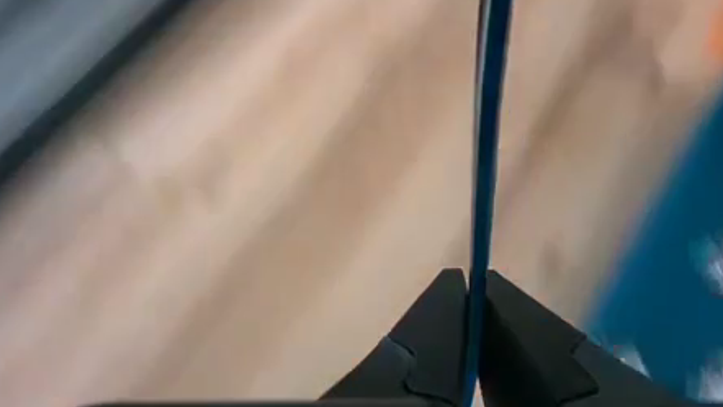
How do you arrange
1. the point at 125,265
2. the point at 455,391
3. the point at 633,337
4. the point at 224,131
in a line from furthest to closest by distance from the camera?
the point at 224,131 → the point at 125,265 → the point at 633,337 → the point at 455,391

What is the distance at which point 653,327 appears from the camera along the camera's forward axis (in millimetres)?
267

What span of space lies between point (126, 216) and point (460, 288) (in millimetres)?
271

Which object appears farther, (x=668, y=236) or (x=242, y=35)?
(x=242, y=35)

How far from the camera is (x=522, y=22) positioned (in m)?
0.347

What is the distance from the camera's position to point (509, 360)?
2.91 inches

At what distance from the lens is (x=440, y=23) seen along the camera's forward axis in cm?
35.2

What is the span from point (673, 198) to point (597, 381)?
0.280 m

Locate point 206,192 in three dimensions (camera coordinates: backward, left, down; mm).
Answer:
(-320, 88, -7)

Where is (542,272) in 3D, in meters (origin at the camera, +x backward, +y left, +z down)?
(-0.286, -0.101, 0.038)

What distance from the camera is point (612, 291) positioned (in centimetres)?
27.6

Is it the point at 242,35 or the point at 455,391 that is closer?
the point at 455,391

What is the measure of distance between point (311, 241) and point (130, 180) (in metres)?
0.115

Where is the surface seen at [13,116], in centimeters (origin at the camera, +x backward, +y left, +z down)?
(-34.0, 20.6, -5.2)

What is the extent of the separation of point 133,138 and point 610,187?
0.289 metres

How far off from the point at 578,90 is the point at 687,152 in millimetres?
76

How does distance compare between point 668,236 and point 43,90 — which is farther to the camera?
point 43,90

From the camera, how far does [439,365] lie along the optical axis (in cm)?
6.6

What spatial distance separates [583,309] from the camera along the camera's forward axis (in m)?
0.276

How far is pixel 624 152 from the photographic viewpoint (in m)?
0.307

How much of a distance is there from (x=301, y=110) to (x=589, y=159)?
0.588ft

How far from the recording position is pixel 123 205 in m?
0.322

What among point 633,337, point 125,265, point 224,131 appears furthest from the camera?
point 224,131
